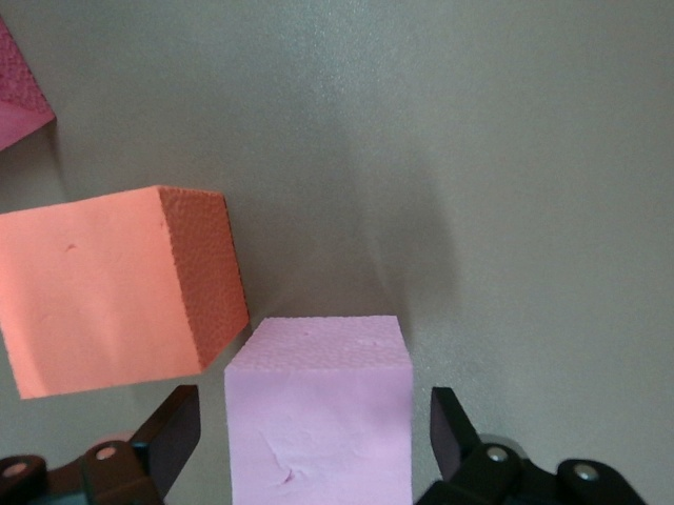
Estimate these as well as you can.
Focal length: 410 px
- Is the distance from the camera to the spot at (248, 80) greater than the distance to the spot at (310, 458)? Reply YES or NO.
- YES
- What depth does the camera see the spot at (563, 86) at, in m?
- 0.167 metres
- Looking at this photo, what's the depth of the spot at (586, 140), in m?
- 0.170 metres
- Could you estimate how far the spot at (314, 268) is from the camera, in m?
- 0.183 metres
